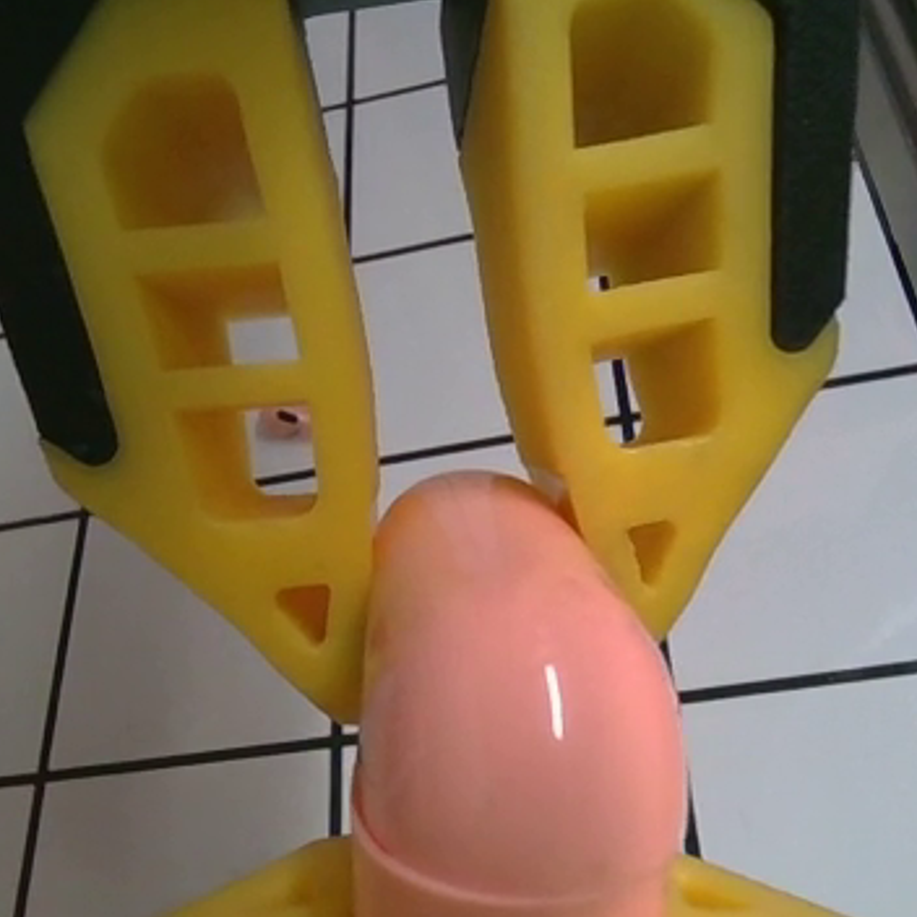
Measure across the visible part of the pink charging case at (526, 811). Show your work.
Physical size ≈ 2.1 cm
Opposite edges: (352, 811), (683, 811)
Size in pixels = 683 - 352 = 331 px
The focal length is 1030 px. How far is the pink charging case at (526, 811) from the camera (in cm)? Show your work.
Distance from the camera = focal length × physical size / size in pixels = 1030 × 2.1 / 331 = 6.5 cm
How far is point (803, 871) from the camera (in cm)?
26.5
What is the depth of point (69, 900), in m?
0.306
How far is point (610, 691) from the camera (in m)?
0.063
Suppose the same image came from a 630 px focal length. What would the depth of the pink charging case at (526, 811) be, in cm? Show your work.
Distance from the camera = focal length × physical size / size in pixels = 630 × 2.1 / 331 = 4.0 cm
